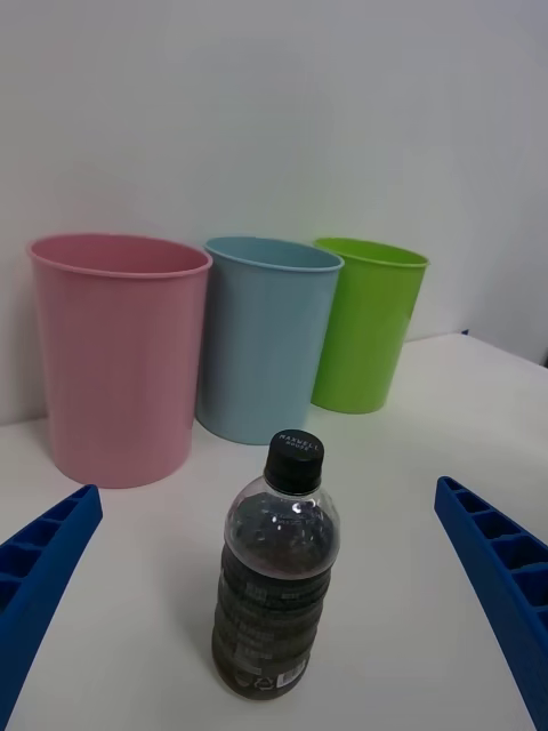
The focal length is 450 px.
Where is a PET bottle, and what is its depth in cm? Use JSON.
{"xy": [275, 571], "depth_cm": 24.1}
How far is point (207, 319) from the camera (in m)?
0.51
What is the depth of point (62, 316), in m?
0.37
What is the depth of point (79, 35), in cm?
41.1
